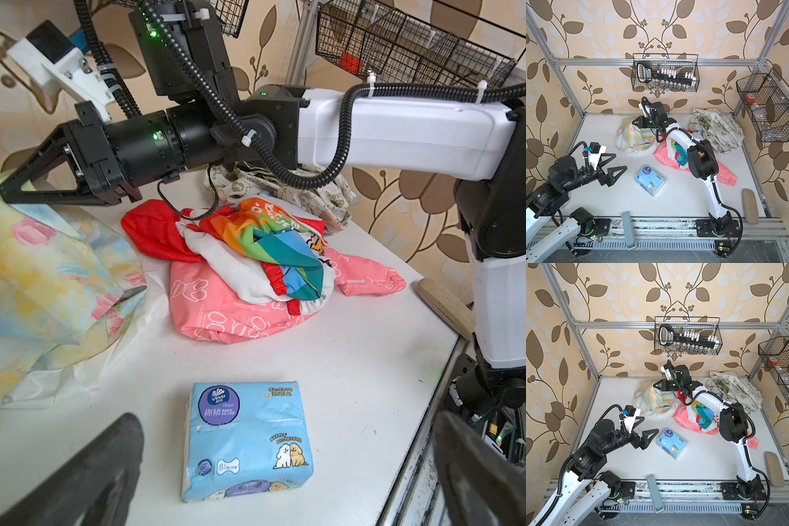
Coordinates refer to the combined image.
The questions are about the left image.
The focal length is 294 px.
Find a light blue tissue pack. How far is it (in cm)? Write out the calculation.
Location: (247, 442)
Edge pixels: (186, 442), (309, 441)
Apparent size = sqrt((309 - 186)**2 + (442 - 441)**2) = 123 px
Actual size ~ 13.2 cm
Depth = focal length * actual size / apparent size = 294 * 13.2 / 123 = 31.6 cm
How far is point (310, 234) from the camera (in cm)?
56.4
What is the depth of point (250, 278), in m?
0.452
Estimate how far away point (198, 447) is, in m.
0.298
